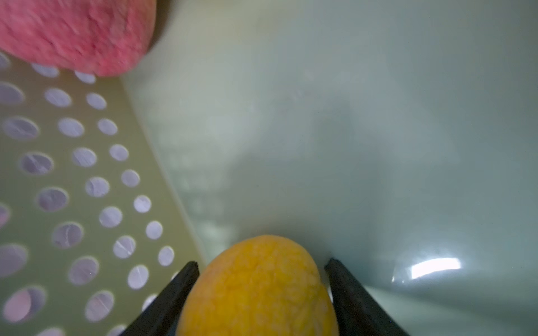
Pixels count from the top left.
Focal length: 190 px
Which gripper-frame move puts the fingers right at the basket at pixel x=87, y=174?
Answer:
Left by 9.6 centimeters, up by 3.8 centimeters, forward by 2.6 centimeters
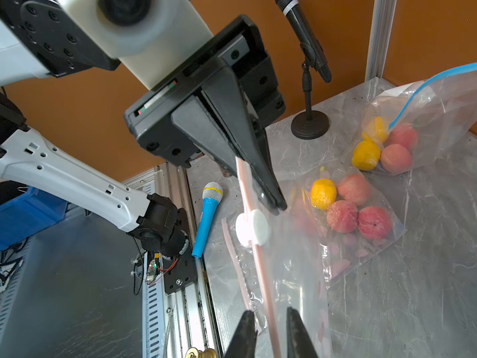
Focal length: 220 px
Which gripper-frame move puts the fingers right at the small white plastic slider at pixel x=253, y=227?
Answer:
Left by 0.9 centimeters, up by 2.9 centimeters, forward by 2.4 centimeters
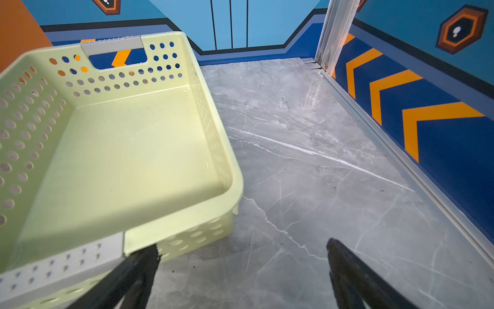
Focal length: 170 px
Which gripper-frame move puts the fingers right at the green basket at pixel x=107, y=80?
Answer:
Left by 19.9 centimeters, up by 6.1 centimeters, forward by 20.5 centimeters
